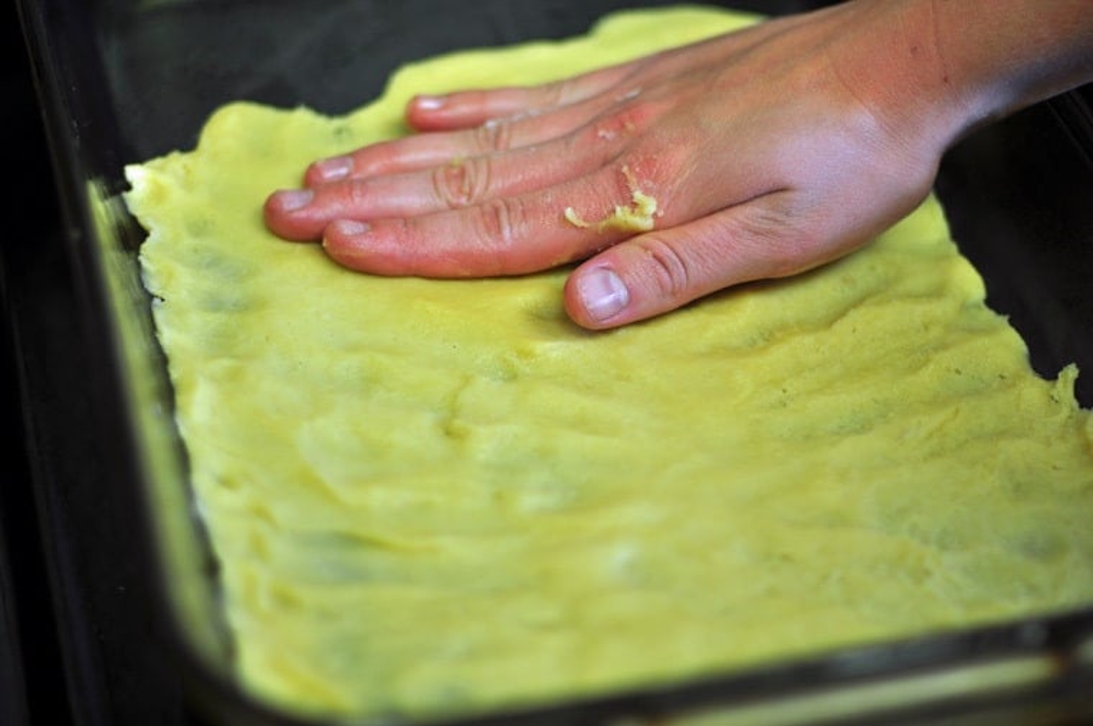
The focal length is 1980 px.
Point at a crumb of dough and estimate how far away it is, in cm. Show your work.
Location: (622, 213)
Edges: (570, 223), (656, 203)
Size in the image = √((656 - 570)² + (223 - 203)²) = 88 px
Real size ≈ 2.0 cm
Distance from the camera = focal length · real size / size in the image = 1980 · 2.0 / 88 = 45.0 cm
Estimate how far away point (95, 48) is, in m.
0.503
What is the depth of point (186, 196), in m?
0.469
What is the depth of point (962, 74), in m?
0.436
